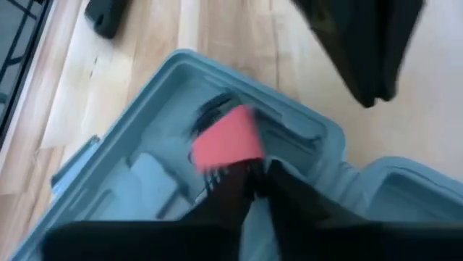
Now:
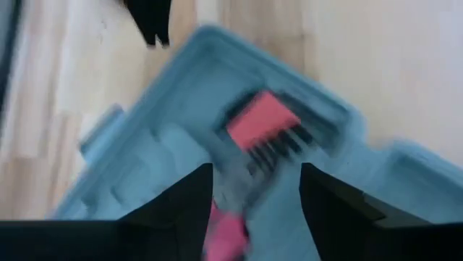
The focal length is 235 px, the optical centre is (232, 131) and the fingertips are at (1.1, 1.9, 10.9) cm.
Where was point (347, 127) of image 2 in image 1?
[324, 143]
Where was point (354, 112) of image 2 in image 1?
[332, 126]
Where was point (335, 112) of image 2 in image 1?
[311, 127]
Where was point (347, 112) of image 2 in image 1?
[324, 126]
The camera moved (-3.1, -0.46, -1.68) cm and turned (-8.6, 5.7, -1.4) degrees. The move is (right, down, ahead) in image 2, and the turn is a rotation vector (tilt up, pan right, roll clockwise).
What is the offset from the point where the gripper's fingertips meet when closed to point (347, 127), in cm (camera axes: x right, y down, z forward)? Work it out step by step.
Same point in image 1: (324, 143)
Lens distortion: small
With the camera's turn undone = (324, 143) rotated by (8.6, -5.7, 1.4) degrees = (298, 110)
Shift in x = 298 − 347 = -49 px
Pixels from centre = 298 − 232 = 66 px
Depth = (focal length × move right − pixels from centre × move ahead) ÷ shift = (235 × (-3.1) − 66 × (-1.68)) ÷ (-49) = (-728.5 − (-110.88)) ÷ (-49) = -617.62 ÷ (-49) = 12.6 cm
Right of the camera = (x − centre x) × depth ÷ focal length = (347 − 232) × 12.6 ÷ 235 = 6.2 cm
Down from the camera = (y − centre y) × depth ÷ focal length = (127 − 131) × 12.6 ÷ 235 = -0.2 cm
From the fingertips = (right, down, depth) − fingertips = (6.2, -0.2, 12.6) − (1.1, 1.9, 10.9) = (5.1, -2.1, 1.7) cm
Between the fingers? no
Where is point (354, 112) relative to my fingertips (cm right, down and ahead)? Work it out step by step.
Same point in image 1: (332, 126)
Lens distortion: small
With the camera's turn undone = (332, 126) rotated by (8.6, -5.7, 1.4) degrees = (307, 93)
Shift in x = 307 − 354 = -47 px
Pixels from centre = 307 − 232 = 75 px
Depth = (focal length × move right − pixels from centre × move ahead) ÷ shift = (235 × (-3.1) − 75 × (-1.68)) ÷ (-47) = (-728.5 − (-126)) ÷ (-47) = -602.5 ÷ (-47) = 12.8 cm
Right of the camera = (x − centre x) × depth ÷ focal length = (354 − 232) × 12.8 ÷ 235 = 6.6 cm
Down from the camera = (y − centre y) × depth ÷ focal length = (112 − 131) × 12.8 ÷ 235 = -1.0 cm
From the fingertips = (right, down, depth) − fingertips = (6.6, -1.0, 12.8) − (1.1, 1.9, 10.9) = (5.5, -2.9, 1.9) cm
Between the fingers? no
